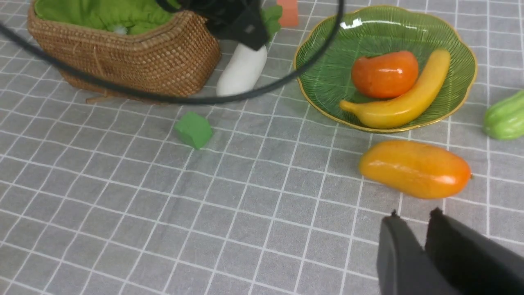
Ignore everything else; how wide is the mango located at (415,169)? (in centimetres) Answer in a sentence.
The true width of the mango located at (415,169) is 6.2 cm.
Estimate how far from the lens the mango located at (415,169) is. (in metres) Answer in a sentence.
The mango located at (415,169) sits 0.419 m from the camera.
